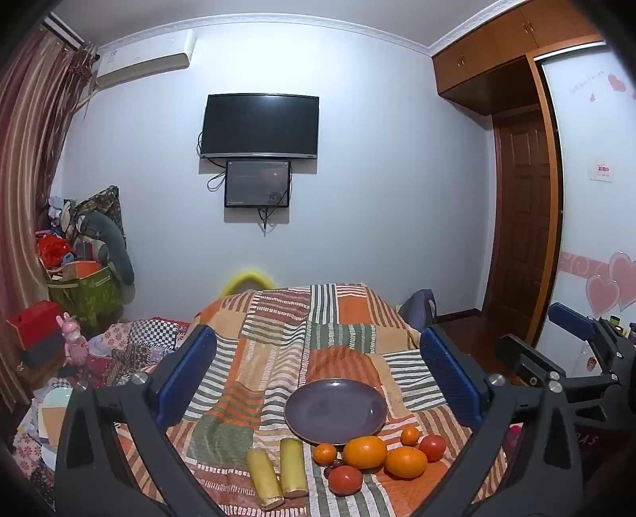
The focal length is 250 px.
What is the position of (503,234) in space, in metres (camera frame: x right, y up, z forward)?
(1.683, 0.205, 1.759)

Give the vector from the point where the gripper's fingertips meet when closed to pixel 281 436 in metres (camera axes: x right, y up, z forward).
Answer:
(-0.065, -0.275, 0.203)

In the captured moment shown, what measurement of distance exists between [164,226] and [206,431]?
1.42 metres

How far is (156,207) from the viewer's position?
131.9 centimetres

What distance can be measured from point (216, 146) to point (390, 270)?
1.46 m

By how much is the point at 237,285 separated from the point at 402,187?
1330mm

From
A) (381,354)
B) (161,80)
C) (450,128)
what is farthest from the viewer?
(450,128)

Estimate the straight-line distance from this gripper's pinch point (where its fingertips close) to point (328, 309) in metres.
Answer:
0.73

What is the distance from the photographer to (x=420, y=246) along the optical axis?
1.79 meters

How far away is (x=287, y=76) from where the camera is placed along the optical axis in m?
1.33

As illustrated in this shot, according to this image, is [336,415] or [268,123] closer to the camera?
[336,415]

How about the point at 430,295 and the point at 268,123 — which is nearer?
the point at 268,123

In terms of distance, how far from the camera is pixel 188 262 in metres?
1.44

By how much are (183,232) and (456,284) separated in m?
2.24

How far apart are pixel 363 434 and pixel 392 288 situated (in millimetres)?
1552

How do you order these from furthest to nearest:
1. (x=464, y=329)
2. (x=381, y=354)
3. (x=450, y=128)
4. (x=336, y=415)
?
(x=464, y=329) > (x=450, y=128) > (x=381, y=354) > (x=336, y=415)

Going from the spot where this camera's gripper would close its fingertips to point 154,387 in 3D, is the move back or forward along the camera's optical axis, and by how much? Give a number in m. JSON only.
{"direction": "back", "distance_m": 0.067}

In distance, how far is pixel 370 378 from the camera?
19.82 inches

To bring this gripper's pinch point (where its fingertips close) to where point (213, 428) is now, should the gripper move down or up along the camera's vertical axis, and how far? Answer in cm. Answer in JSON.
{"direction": "down", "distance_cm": 26.2}

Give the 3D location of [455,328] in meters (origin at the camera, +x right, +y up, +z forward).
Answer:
(1.254, -0.661, 1.920)

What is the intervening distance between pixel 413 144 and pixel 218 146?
4.539ft

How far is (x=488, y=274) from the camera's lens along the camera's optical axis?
1.93 metres

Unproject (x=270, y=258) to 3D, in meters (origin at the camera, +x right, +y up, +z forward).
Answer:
(-0.315, -0.011, 1.556)

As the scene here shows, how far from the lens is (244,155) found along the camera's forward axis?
4.371 ft

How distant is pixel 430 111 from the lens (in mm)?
1597

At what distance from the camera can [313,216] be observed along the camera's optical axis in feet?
5.13

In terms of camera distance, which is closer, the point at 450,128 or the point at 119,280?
the point at 119,280
